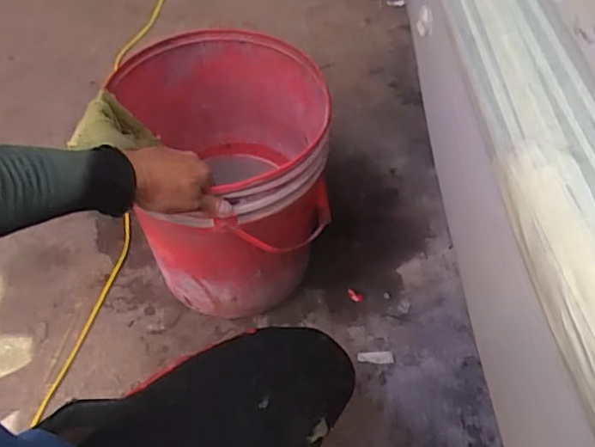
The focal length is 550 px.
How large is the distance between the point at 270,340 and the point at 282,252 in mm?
178

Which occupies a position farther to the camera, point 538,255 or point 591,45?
point 591,45

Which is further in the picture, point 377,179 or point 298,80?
point 377,179

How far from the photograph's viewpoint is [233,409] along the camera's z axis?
53.9cm

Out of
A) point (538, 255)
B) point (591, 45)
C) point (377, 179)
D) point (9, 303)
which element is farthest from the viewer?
point (377, 179)

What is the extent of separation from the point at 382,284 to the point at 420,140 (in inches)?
15.20

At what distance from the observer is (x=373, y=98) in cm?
138.0

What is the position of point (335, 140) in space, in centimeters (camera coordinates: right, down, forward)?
(8.7, -19.0, 125.4)

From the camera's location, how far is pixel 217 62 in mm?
846

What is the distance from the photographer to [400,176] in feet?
3.844

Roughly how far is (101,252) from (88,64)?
0.581m

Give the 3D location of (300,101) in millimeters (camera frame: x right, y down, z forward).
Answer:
(5, -190, 848)

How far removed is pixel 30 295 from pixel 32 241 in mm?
113

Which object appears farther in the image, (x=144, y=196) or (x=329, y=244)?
(x=329, y=244)

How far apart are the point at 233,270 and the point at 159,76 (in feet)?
1.087

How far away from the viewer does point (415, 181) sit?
116.0cm

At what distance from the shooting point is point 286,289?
88.9cm

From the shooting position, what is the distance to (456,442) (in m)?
0.817

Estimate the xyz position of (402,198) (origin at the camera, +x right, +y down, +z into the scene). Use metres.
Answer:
(0.217, -0.052, 1.131)

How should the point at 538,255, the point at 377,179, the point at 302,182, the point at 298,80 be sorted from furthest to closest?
the point at 377,179, the point at 298,80, the point at 302,182, the point at 538,255

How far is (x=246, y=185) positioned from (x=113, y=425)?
29.2cm

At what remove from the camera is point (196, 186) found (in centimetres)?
59.6

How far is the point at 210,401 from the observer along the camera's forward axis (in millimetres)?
542
